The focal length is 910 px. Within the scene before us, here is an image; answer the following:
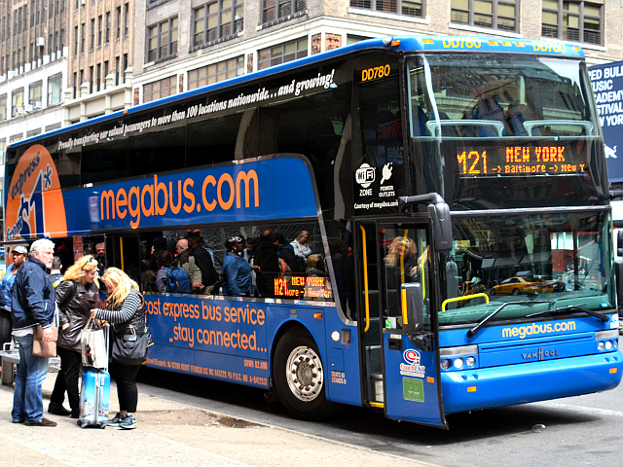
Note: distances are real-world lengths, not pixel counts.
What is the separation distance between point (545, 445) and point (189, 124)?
6214 millimetres

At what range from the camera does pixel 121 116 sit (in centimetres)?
1375

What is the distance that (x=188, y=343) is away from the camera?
39.5ft

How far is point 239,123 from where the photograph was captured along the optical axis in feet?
35.9

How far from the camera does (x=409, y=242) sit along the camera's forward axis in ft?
27.3

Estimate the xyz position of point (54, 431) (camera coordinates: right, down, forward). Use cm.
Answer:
(-238, 184, 845)

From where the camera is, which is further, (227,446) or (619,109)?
(619,109)

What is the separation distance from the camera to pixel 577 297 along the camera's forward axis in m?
8.66

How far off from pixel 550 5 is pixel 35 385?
134ft

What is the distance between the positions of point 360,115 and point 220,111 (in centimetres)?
289

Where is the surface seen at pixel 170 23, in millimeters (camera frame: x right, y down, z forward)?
(-7935, -11834, 51438)

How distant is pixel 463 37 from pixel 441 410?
3.50 metres

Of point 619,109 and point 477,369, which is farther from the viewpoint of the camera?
point 619,109

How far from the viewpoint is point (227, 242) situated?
36.5ft

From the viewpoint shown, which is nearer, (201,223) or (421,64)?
(421,64)

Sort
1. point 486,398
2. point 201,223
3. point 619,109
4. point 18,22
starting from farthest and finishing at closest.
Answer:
point 18,22 > point 619,109 > point 201,223 > point 486,398

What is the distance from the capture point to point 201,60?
4716 cm

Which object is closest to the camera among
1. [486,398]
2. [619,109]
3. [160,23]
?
[486,398]

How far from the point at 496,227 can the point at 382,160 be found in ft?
4.14

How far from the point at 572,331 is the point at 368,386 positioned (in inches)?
80.0

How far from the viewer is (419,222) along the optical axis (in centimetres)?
816

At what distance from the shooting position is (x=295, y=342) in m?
10.0

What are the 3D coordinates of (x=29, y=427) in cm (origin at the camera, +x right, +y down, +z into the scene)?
(-264, 182, 854)
